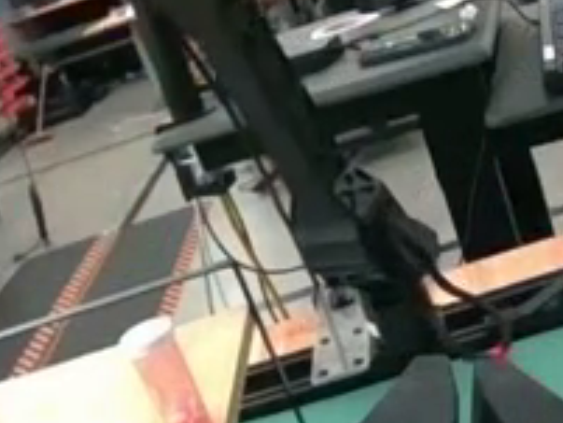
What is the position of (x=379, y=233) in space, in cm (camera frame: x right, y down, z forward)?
(7.5, 1.7, 67.9)

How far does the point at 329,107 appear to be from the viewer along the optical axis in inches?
44.61

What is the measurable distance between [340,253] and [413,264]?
61mm

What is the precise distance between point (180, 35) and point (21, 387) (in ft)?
0.850

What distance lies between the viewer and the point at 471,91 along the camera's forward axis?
1.083 m

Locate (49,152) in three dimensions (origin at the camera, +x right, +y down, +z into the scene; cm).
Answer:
(-131.9, -33.4, 541.8)

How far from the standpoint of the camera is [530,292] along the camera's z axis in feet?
2.475

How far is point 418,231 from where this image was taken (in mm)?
712

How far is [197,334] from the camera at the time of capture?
58.6 centimetres

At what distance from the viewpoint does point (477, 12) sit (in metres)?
1.221

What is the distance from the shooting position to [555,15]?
49.91 inches

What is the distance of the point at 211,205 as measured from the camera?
1300 mm

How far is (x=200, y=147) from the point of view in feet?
4.011

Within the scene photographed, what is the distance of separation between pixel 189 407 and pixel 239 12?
0.258 m

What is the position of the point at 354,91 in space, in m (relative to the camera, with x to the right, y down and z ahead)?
(0.092, -0.147, 1.118)
